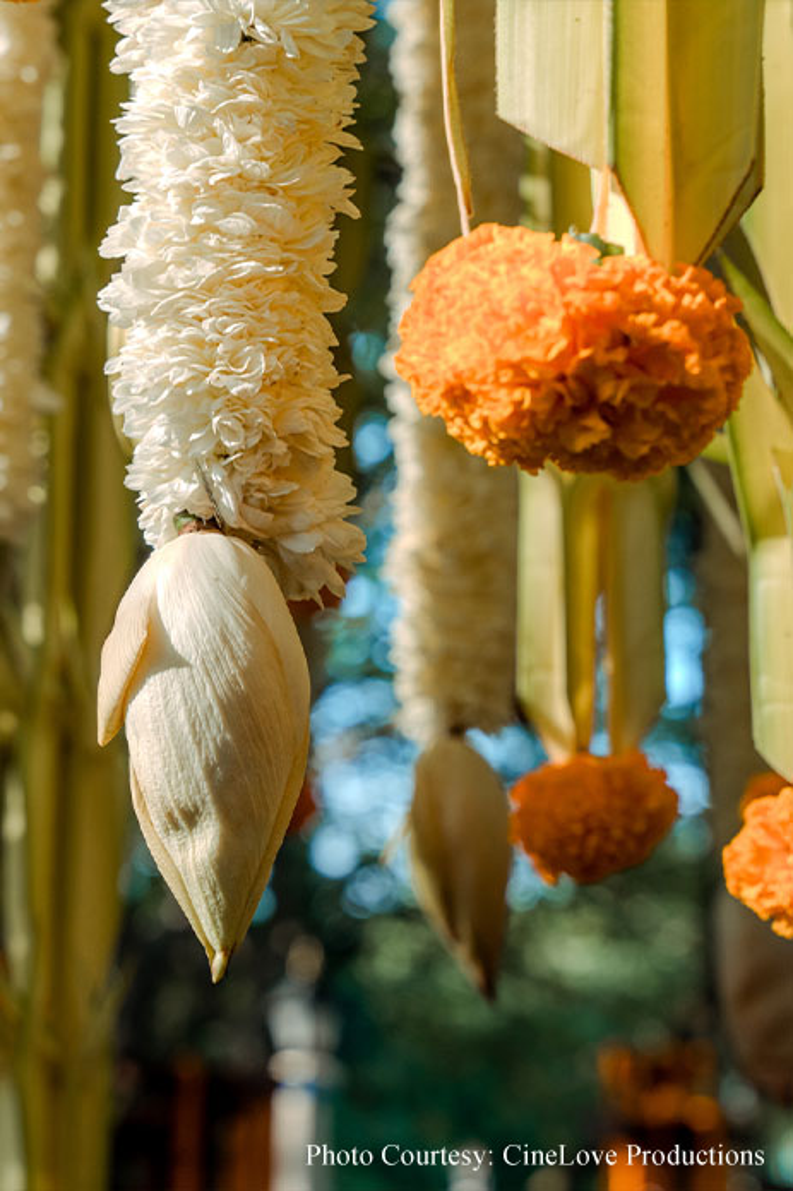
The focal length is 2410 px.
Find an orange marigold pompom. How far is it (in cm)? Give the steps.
Position in the image: (572, 353)
Opposite edges: (401, 323), (740, 384)
Span in pixels = √((740 − 401)² + (384 − 323)²) = 344 px
True span ≈ 7.3 cm
Distance from the camera = focal length × true span ÷ span in pixels = 2410 × 7.3 ÷ 344 = 51.1 cm
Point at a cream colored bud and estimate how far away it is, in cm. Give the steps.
Position in the image: (209, 725)
Opposite edges: (196, 533), (223, 972)
Span in pixels = √((223 − 196)² + (972 − 533)²) = 440 px
True span ≈ 9.3 cm
Distance from the camera = focal length × true span ÷ span in pixels = 2410 × 9.3 ÷ 440 = 50.9 cm
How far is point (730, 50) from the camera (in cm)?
55.0
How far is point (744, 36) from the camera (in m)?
0.548
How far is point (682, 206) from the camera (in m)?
0.546
